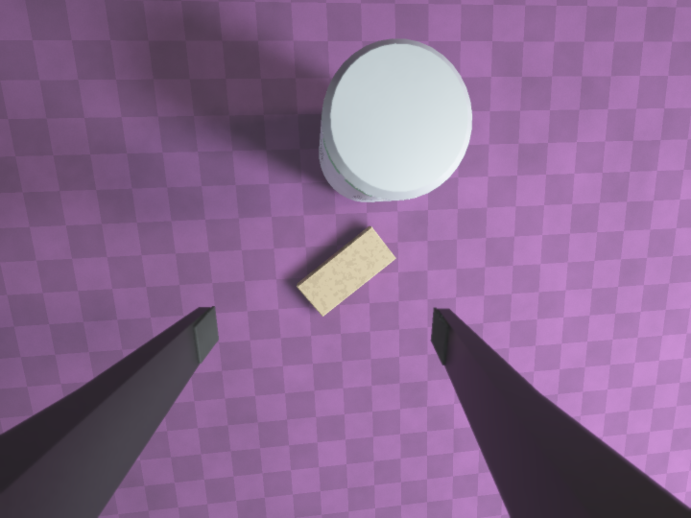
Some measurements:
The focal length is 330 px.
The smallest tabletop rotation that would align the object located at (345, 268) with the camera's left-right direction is 38°.
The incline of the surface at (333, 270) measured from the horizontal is 0°.
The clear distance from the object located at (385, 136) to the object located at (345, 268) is 0.019 m.
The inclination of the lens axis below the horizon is 79°.
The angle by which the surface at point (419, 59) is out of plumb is 90°.
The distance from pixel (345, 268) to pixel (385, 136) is 0.128 m.
